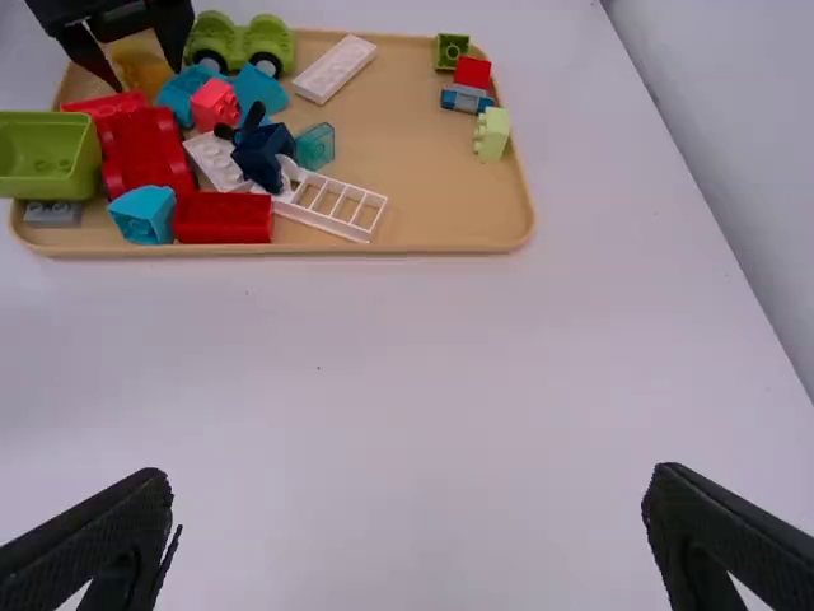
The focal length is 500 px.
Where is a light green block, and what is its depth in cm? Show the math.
Position in the image: (492, 127)
Edges: (489, 160), (494, 107)
Size in the image = sqrt((494 - 489)^2 + (160 - 107)^2) = 53 px
Actual size ≈ 4.4 cm
Distance from the camera = focal length * actual size / size in the image = 500 * 4.4 / 53 = 41.5 cm
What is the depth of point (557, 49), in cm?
54.8
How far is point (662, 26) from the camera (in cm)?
53.9
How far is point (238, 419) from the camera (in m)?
0.299
